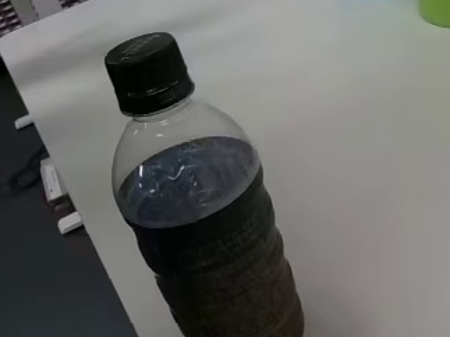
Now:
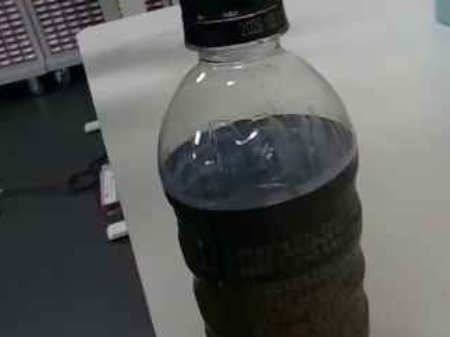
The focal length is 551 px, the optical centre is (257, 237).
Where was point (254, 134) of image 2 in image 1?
[181, 170]
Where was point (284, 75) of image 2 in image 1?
[197, 123]
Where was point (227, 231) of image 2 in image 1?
[175, 240]
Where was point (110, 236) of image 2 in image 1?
[62, 230]
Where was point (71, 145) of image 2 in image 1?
[5, 144]
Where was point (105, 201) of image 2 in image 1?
[50, 196]
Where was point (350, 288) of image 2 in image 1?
[273, 263]
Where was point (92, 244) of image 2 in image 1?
[46, 241]
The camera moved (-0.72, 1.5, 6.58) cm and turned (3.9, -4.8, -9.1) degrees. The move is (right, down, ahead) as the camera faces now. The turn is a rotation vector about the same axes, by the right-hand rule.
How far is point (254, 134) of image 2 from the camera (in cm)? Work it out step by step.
Match in image 1: (181, 170)
Lens distortion: small
Corrected for the turn = (181, 170) rotated by (-3.9, 4.8, 9.1) degrees = (236, 201)
Shift in y = 201 − 134 = 67 px
Pixels from centre = 201 − 237 = -36 px
Depth = (focal length × move down − pixels from centre × move ahead) ÷ shift = (551 × 1.5 − (-36) × 6.58) ÷ 67 = (826.5 − (-236.88)) ÷ 67 = 1063.38 ÷ 67 = 15.9 cm
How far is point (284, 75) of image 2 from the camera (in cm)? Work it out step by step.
Match in image 1: (197, 123)
Lens distortion: small
Corrected for the turn = (197, 123) rotated by (-3.9, 4.8, 9.1) degrees = (259, 158)
Shift in y = 158 − 75 = 83 px
Pixels from centre = 158 − 237 = -79 px
Depth = (focal length × move down − pixels from centre × move ahead) ÷ shift = (551 × 1.5 − (-79) × 6.58) ÷ 83 = (826.5 − (-519.82)) ÷ 83 = 1346.32 ÷ 83 = 16.2 cm
